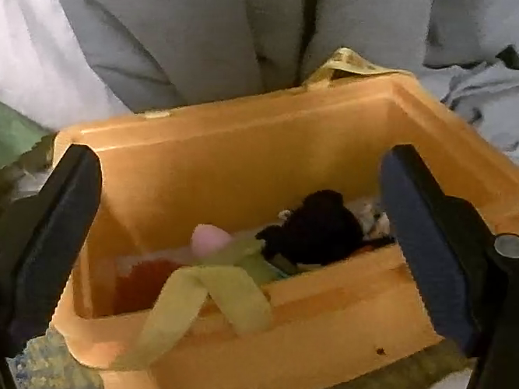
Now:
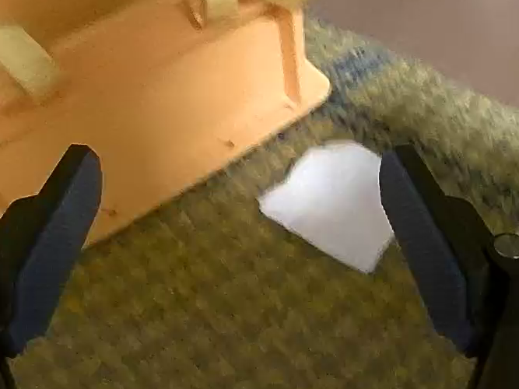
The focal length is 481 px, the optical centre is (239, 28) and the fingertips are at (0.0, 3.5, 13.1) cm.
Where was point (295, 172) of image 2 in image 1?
out of view
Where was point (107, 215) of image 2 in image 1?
out of view
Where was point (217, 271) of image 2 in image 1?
out of view
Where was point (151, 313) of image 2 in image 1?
out of view
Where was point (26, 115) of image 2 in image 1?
[223, 338]
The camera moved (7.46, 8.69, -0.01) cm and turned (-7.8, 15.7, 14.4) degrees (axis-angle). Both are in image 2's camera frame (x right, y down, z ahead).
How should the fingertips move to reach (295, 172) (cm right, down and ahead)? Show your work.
Match in image 1: out of view, so can't triangulate
Depth ≈ 30.1 cm
Right of the camera ≈ 3.6 cm
Down from the camera ≈ 9.3 cm
From the fingertips = (right, down, depth) - fingertips = (3.6, 9.3, 30.1) - (0.0, 3.5, 13.1) = (3.6, 5.8, 17.0) cm
Would closing now pinch that exact spot? no
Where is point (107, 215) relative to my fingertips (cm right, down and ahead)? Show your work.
Match in image 1: out of view, so can't triangulate
Depth ≈ 28.2 cm
Right of the camera ≈ -8.4 cm
Down from the camera ≈ 12.0 cm
From the fingertips = (right, down, depth) - fingertips = (-8.4, 12.0, 28.2) - (0.0, 3.5, 13.1) = (-8.4, 8.5, 15.1) cm
Would closing now pinch that exact spot? no
